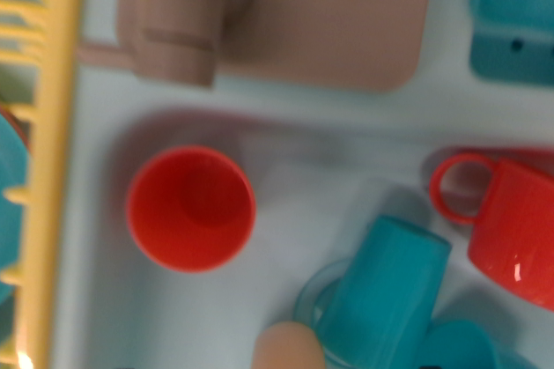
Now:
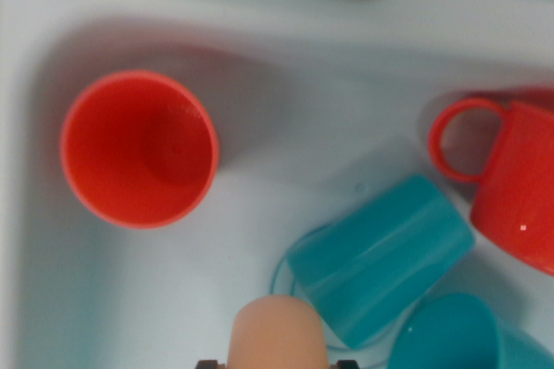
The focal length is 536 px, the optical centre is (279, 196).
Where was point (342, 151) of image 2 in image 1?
[354, 197]
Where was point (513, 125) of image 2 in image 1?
[502, 178]
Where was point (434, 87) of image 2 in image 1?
[433, 143]
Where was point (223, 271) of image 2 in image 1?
[252, 305]
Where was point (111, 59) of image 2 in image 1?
[164, 133]
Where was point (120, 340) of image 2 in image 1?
[163, 368]
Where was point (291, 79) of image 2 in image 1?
[309, 138]
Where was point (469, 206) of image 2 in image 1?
[467, 243]
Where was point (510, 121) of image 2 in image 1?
[499, 174]
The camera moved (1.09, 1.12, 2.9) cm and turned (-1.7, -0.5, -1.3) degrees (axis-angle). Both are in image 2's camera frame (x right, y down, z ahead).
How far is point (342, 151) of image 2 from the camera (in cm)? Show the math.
In image 1: (354, 197)
Lens distortion: small
Corrected for the turn = (354, 197) rotated by (1.7, 0.5, 1.3) degrees = (359, 183)
Shift in y = 183 - 151 = 32 px
Pixels from centre = 183 - 196 = -13 px
Depth = (focal length × move down - pixels from centre × move ahead) / shift = (536 × 1.12 - (-13) × 2.9) / 32 = (600.32 - (-37.7)) / 32 = 638.02 / 32 = 19.9 cm
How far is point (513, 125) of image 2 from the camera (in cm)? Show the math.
In image 1: (502, 178)
Lens distortion: small
Corrected for the turn = (502, 178) rotated by (1.7, 0.5, 1.3) degrees = (508, 167)
Shift in y = 167 - 125 = 42 px
Pixels from centre = 167 - 196 = -29 px
Depth = (focal length × move down - pixels from centre × move ahead) / shift = (536 × 1.12 - (-29) × 2.9) / 42 = (600.32 - (-84.1)) / 42 = 684.42 / 42 = 16.3 cm
